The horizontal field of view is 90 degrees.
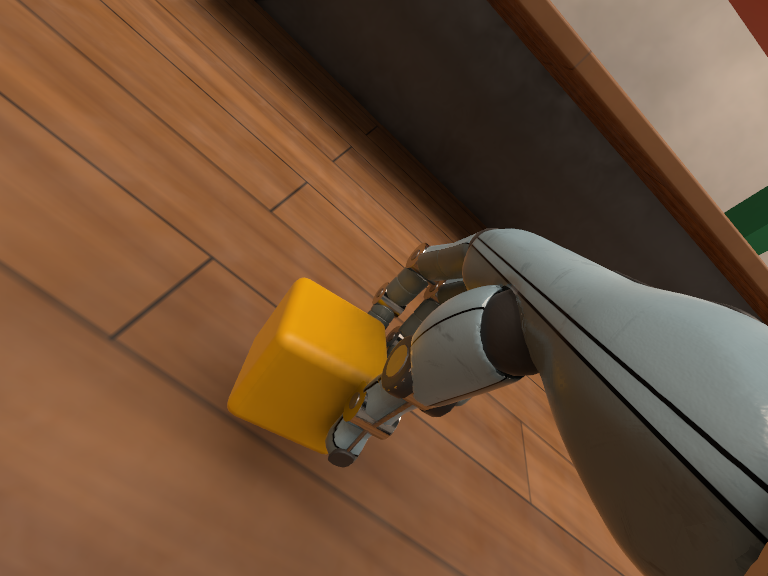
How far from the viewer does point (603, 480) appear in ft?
0.20

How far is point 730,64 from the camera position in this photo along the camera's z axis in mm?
1821

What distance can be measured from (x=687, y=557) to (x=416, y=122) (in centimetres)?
84.7

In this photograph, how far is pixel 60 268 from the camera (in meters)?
0.22

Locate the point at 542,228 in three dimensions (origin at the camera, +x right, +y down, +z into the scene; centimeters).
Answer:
(35.7, -13.4, 86.9)

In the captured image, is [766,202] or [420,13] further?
[766,202]

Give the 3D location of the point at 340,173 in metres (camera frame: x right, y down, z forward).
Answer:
(-0.061, -0.160, 0.540)

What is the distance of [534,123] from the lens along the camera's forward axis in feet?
2.51

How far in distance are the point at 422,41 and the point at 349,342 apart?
0.74m

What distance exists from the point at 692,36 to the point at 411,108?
74.11 inches

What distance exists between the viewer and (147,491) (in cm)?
18.4

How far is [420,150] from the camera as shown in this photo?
0.83m

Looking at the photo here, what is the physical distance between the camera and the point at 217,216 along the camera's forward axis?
32.7cm

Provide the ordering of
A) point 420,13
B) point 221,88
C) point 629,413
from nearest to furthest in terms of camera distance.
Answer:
point 629,413 → point 221,88 → point 420,13

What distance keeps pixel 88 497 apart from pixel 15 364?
7.1 cm

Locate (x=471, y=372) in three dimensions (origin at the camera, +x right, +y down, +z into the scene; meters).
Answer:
(0.025, 0.024, 0.111)

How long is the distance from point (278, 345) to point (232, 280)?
0.16m

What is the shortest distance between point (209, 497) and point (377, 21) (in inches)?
31.91

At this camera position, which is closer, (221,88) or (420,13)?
(221,88)

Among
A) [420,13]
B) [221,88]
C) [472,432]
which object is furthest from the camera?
[420,13]

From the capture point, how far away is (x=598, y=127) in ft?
2.24

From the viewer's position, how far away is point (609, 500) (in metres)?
0.06

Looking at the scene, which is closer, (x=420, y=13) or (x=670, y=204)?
(x=670, y=204)
